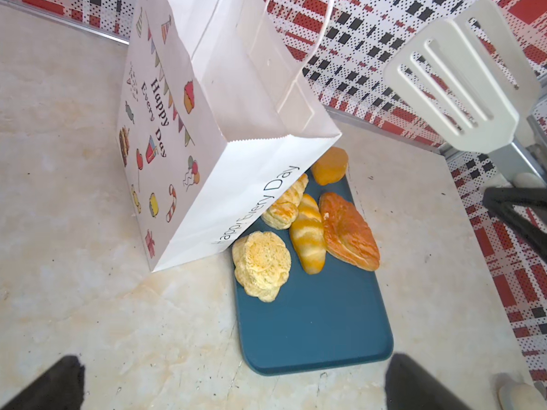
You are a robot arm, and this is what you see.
When the pale crumbly bun @ (260,252) and the white paper bag are compared by distance to the camera, the closer is the white paper bag.
Edge to edge, the pale crumbly bun @ (260,252) spans 8.3 cm.
Between the pale crumbly bun @ (260,252) and the white paper bag @ (216,152), the distance is 24.0 cm.
